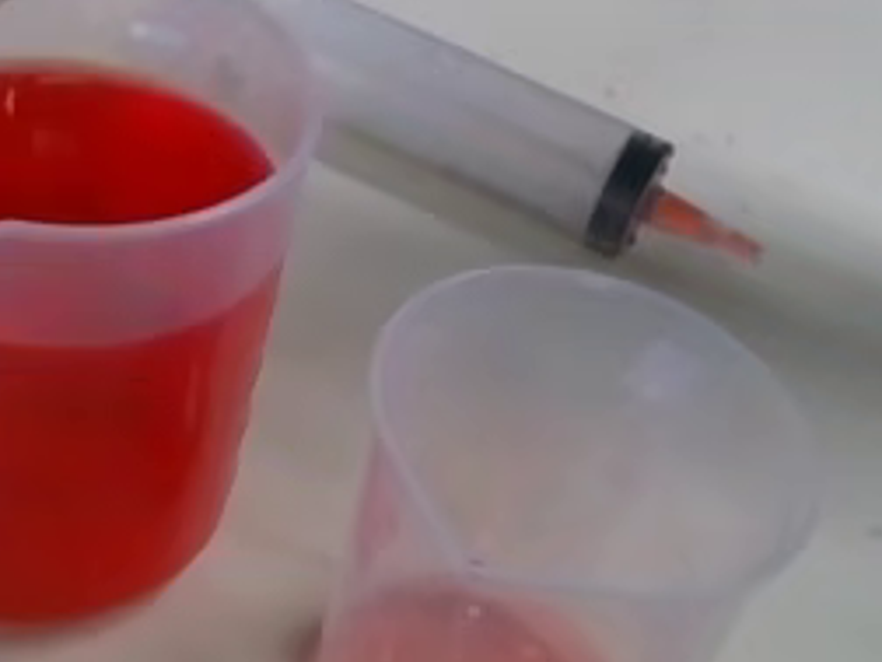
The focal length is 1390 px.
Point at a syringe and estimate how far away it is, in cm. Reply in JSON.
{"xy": [411, 92], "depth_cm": 42.3}
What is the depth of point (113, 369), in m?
0.231
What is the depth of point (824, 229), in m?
0.436
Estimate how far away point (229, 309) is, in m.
0.240
